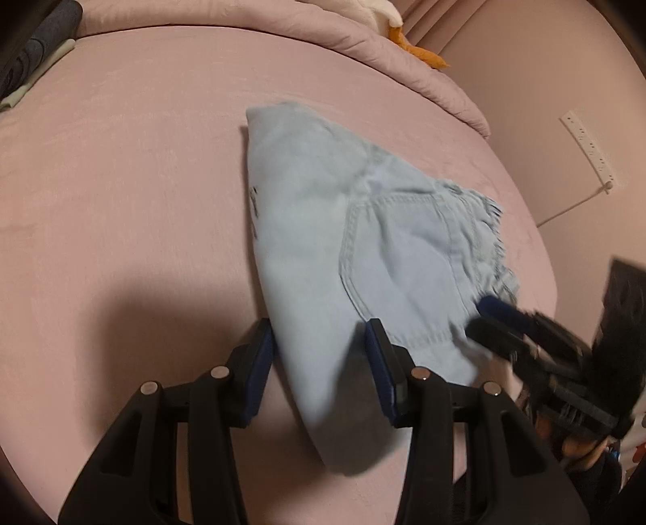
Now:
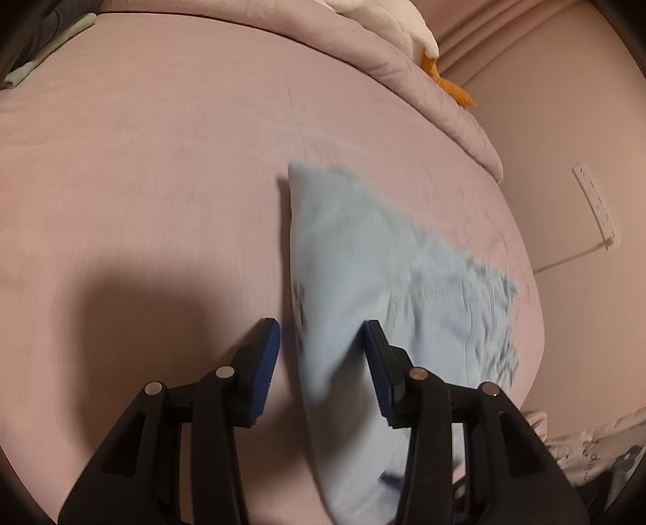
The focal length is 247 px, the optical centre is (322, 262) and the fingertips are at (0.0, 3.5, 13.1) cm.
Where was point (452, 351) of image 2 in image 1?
[432, 259]
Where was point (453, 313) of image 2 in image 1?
[424, 221]
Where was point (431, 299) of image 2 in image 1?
[394, 204]
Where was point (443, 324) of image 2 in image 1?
[414, 231]
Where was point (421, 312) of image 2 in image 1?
[384, 216]
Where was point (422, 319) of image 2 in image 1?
[386, 222]
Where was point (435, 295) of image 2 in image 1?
[399, 201]
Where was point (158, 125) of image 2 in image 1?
[141, 108]
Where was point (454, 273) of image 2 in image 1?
[419, 186]
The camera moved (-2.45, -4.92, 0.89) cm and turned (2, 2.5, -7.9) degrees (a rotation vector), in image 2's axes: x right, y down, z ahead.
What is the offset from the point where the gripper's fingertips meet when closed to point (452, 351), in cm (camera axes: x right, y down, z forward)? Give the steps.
Same point in image 1: (432, 259)
Lens distortion: too large to triangulate
Depth by eye ≈ 15.2 cm
Right of the camera ≈ 9.4 cm
Down from the camera ≈ 6.4 cm
Offset = (right, down, depth) - fingertips = (9.4, 6.4, 15.2) - (0.0, 3.5, 13.1) = (9.4, 2.9, 2.1) cm
Would closing now pinch that exact spot? no
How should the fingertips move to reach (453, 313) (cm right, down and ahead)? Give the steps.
Same point in image 1: (424, 221)
Lens distortion: too large to triangulate
Depth by eye ≈ 15.7 cm
Right of the camera ≈ 9.4 cm
Down from the camera ≈ 3.6 cm
Offset = (right, down, depth) - fingertips = (9.4, 3.6, 15.7) - (0.0, 3.5, 13.1) = (9.4, 0.1, 2.6) cm
Would closing now pinch that exact spot? no
